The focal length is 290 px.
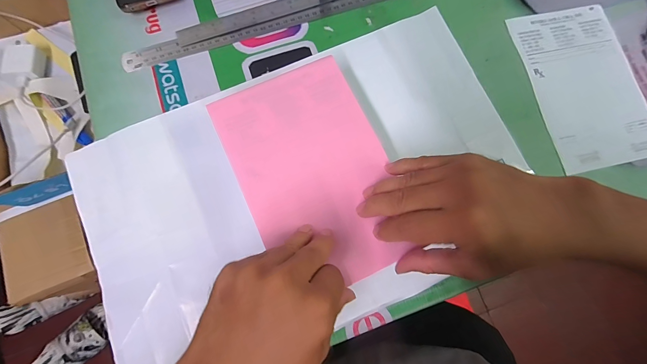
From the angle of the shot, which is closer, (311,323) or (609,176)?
(311,323)

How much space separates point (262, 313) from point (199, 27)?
36.0cm

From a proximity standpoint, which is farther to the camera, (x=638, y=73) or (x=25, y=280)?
(x=25, y=280)

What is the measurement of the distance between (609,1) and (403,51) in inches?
11.57

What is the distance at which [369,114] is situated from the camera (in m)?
0.35

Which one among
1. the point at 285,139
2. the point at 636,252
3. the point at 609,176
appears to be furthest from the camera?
the point at 609,176

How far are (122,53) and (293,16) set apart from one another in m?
0.21

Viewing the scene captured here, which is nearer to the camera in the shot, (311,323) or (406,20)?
(311,323)

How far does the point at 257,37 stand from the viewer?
0.37 metres

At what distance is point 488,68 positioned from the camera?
14.24 inches

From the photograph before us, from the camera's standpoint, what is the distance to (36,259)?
0.46 metres

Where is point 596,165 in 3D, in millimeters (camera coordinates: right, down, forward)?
(321, -19, 344)

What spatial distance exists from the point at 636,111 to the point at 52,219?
2.782 feet

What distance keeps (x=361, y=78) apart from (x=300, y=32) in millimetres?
100

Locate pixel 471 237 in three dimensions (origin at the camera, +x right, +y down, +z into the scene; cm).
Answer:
(9.1, 3.4, 17.9)

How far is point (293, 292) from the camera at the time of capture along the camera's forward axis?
0.16 m

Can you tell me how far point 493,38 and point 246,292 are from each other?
0.42m

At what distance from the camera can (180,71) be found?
1.161ft

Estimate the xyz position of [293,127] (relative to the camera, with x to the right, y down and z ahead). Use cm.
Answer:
(-2.9, -5.2, 28.1)

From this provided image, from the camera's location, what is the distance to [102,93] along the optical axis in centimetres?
34.4

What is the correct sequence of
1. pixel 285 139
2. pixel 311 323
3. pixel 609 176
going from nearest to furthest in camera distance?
pixel 311 323 < pixel 285 139 < pixel 609 176

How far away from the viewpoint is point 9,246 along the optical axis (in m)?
0.45

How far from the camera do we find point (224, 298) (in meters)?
0.17
